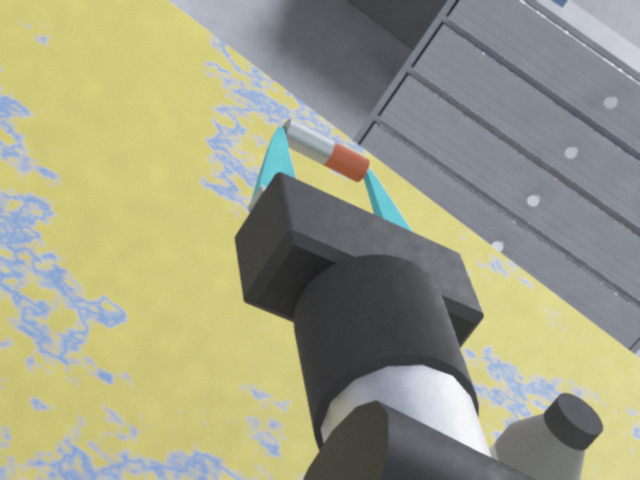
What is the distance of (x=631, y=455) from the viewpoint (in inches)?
38.19

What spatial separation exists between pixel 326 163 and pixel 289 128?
0.093 feet

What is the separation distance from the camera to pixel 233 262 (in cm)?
88.3

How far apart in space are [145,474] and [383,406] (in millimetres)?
241

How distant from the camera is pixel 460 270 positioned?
25.50 inches

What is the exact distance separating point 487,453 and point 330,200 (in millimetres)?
164

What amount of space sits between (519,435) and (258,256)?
21.5cm

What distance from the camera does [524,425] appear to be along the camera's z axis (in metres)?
0.744

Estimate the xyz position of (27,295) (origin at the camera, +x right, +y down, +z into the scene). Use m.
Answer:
(-0.159, 0.030, 0.744)

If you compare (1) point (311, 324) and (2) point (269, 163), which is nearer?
(1) point (311, 324)

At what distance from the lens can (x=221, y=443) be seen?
2.414 ft

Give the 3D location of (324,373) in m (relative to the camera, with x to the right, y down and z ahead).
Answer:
(0.002, 0.053, 0.544)

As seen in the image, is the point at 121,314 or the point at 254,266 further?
the point at 121,314

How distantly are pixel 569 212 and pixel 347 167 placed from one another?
214.0 centimetres

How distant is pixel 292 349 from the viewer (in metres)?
0.842

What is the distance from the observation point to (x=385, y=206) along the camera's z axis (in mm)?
710

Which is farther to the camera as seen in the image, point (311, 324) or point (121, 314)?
point (121, 314)

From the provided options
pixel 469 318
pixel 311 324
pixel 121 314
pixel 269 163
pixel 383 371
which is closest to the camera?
pixel 383 371

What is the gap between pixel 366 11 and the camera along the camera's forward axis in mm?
4123

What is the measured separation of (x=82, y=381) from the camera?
71.4 centimetres

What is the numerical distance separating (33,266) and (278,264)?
0.227 m

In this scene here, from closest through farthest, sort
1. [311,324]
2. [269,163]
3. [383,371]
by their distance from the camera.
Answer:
1. [383,371]
2. [311,324]
3. [269,163]

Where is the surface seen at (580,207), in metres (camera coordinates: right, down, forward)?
(0.533, -0.066, 2.801)
